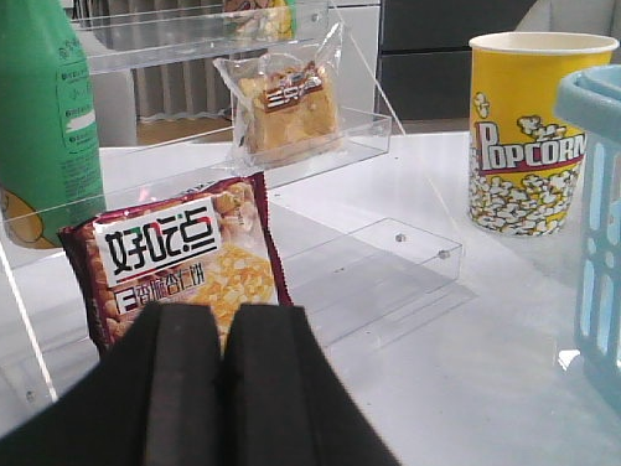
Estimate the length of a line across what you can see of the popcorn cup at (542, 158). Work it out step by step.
Real span ≈ 19.4 cm
Opposite edges: (542, 235), (544, 33)
Apparent span = √((544 - 542)² + (235 - 33)²) = 202 px
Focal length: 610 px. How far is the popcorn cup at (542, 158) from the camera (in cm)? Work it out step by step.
Distance = focal length × real span / apparent span = 610 × 19.4 / 202 = 58.6 cm
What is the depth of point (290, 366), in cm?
9.2
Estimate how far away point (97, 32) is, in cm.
42.3
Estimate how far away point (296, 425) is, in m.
0.08
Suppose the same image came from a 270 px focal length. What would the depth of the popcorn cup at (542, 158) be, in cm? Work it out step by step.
Distance = focal length × real span / apparent span = 270 × 19.4 / 202 = 25.9 cm
